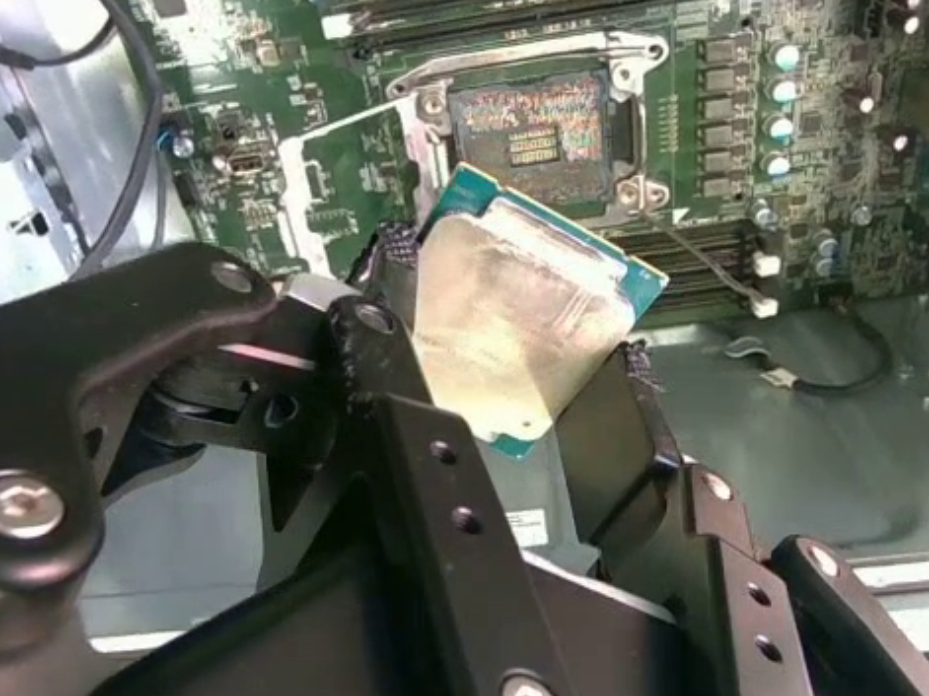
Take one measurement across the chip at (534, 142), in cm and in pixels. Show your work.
True size ≈ 5.8 cm
Endpoints: (456, 149), (609, 136)
Apparent size = √((609 − 456)² + (149 − 136)²) = 154 px
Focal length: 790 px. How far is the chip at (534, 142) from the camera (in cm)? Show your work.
Depth = focal length × true size / apparent size = 790 × 5.8 / 154 = 29.8 cm
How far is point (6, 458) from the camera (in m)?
0.064
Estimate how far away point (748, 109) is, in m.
0.290
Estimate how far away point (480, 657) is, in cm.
6.3
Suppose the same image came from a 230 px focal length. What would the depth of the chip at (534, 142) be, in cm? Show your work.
Depth = focal length × true size / apparent size = 230 × 5.8 / 154 = 8.7 cm
